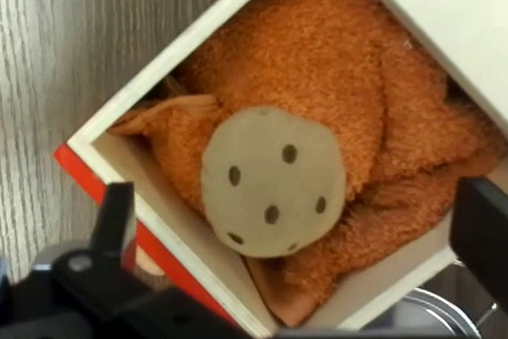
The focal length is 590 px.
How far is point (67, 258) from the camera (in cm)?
11.3
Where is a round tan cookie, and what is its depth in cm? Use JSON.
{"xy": [273, 181], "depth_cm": 20.0}
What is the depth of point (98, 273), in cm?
11.0
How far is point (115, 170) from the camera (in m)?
0.199
